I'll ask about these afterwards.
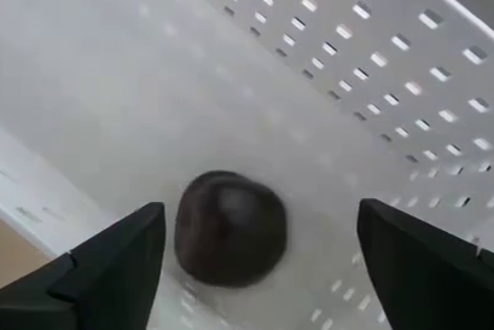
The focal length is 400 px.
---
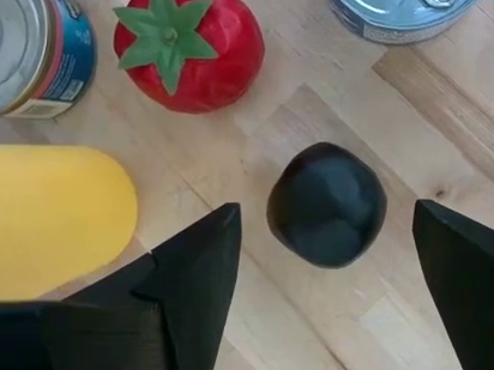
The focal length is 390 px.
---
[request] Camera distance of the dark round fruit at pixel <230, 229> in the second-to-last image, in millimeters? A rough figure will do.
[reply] I'd estimate 201 mm.
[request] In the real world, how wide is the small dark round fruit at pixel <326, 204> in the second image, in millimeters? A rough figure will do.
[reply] Roughly 48 mm.
